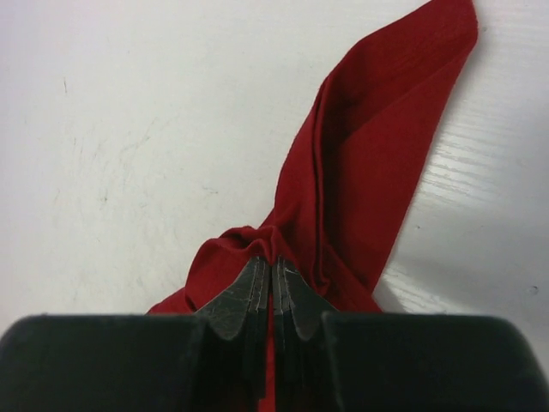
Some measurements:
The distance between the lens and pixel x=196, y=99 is 24.3 cm.
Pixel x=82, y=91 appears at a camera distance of 32.7 cm.
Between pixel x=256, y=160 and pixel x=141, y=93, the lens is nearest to pixel x=256, y=160.
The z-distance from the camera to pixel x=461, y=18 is 14.2 cm.
